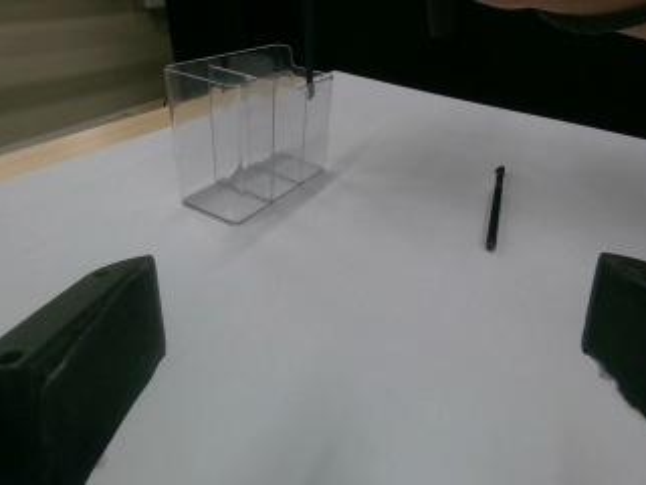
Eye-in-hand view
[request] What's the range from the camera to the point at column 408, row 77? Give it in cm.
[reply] 97.2 centimeters
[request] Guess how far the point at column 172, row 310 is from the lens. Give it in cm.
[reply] 24.6 centimeters
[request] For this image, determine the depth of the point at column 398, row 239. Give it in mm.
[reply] 321 millimeters
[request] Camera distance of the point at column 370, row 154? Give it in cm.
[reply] 44.6 centimeters
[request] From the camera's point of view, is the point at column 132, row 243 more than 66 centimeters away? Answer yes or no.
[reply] No
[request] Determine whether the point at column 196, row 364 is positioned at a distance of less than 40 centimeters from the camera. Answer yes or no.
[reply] Yes
